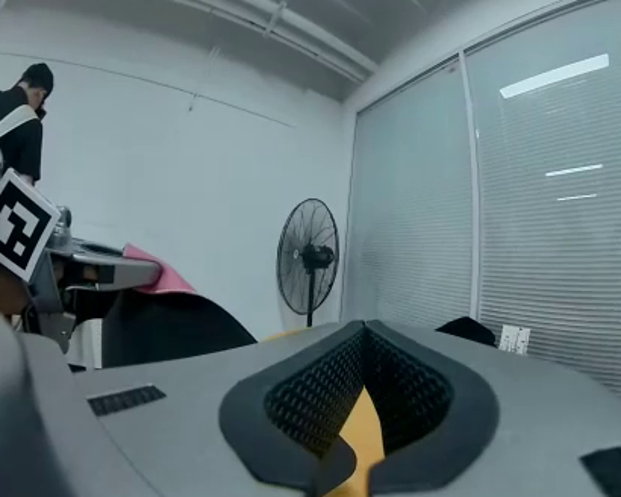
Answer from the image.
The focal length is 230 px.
the spot at pixel (296, 267) camera distance: 1.62 m.
the spot at pixel (343, 276) depth value: 1.82 m.
range the spot at pixel (296, 267) to the spot at pixel (380, 99): 1.46 m.
distance from camera to the spot at pixel (380, 99): 1.52 m.
the spot at pixel (429, 294) depth value: 1.11 m.
depth of the spot at pixel (432, 287): 1.09 m.
sensor-to-spot at pixel (247, 102) distance: 1.63 m.
